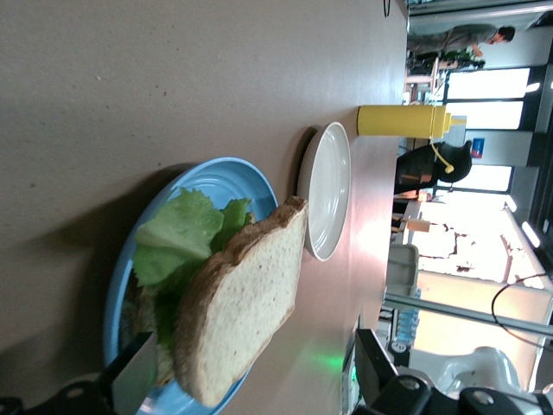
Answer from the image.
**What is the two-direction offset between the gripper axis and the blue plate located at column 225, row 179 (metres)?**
0.033 metres to the left, 0.078 metres up

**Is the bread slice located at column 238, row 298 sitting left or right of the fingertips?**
left

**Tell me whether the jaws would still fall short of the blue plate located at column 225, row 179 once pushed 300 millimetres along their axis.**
no

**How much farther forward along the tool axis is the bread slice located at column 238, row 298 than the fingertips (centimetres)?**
1.5 centimetres

